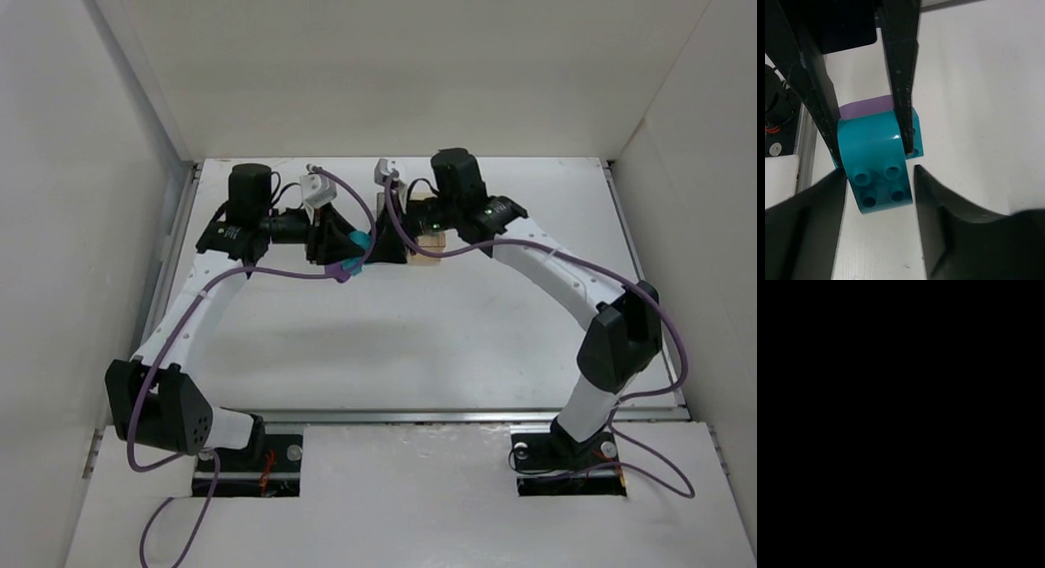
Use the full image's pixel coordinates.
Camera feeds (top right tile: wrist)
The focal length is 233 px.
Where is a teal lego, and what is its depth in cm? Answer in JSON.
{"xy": [876, 157], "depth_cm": 12.1}
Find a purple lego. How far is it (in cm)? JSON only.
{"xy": [864, 106], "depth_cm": 15.6}
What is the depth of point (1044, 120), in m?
0.391
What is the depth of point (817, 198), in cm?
9.2
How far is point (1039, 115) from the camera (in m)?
0.396
